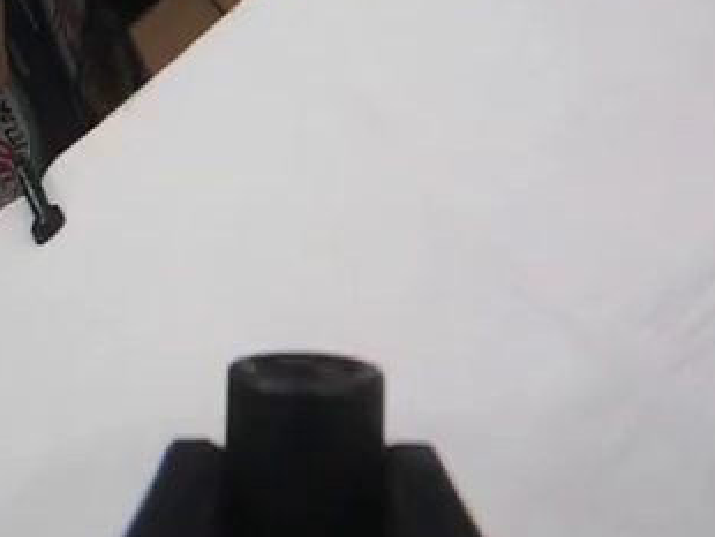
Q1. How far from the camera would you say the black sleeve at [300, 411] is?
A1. 10.9 cm.

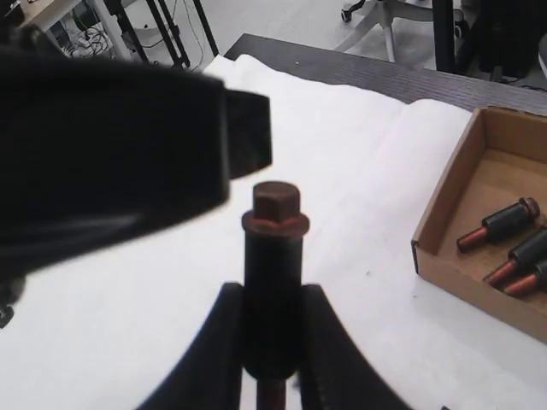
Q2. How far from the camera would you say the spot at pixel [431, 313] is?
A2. 34.5 cm.

